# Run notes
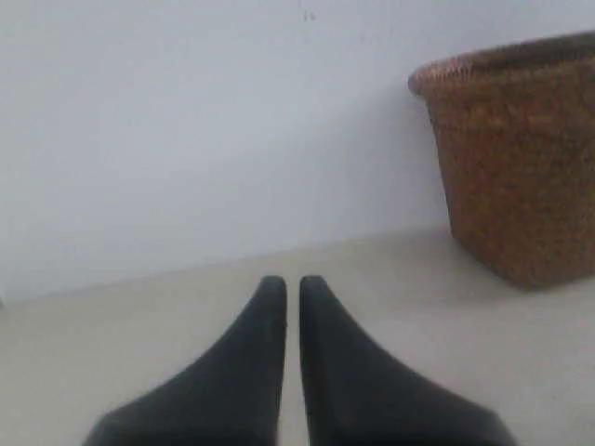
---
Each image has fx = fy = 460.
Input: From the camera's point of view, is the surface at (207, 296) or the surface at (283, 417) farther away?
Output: the surface at (207, 296)
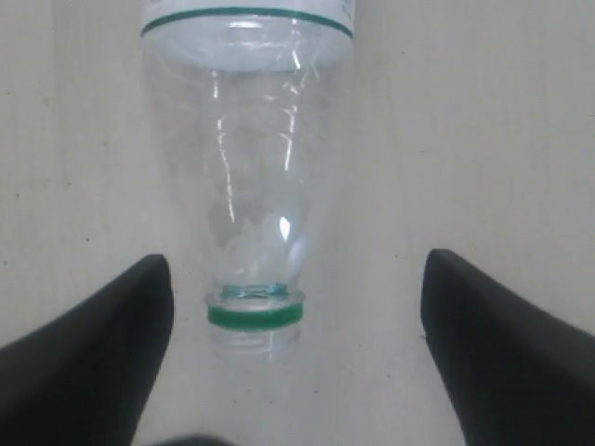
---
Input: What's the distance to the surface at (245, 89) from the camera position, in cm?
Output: 17 centimeters
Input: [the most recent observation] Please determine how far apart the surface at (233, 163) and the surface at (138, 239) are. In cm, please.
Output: 5 centimeters
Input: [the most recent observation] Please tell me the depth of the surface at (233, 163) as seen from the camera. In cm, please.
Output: 18 centimeters
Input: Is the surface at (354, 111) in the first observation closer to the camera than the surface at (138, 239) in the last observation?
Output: no
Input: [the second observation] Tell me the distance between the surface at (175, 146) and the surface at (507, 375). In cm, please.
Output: 14 centimeters
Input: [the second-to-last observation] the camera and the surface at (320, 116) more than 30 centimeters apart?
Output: yes
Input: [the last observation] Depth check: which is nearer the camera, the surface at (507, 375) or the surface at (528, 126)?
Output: the surface at (507, 375)
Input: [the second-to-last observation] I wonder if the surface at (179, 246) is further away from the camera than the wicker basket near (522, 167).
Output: yes
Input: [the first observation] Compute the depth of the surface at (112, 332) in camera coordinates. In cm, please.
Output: 57 centimeters
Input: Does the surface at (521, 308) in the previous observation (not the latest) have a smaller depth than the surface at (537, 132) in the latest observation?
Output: no
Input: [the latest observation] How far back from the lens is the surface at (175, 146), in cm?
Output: 18 centimeters
